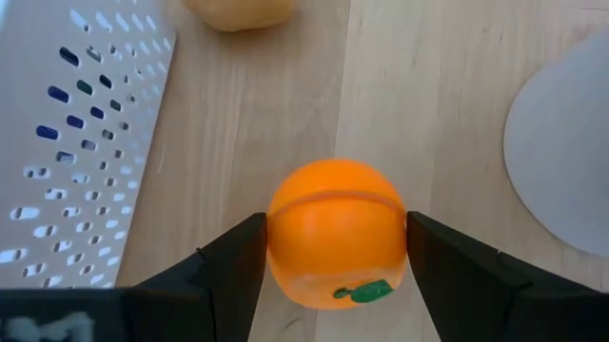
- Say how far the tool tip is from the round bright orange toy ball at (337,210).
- 12 millimetres
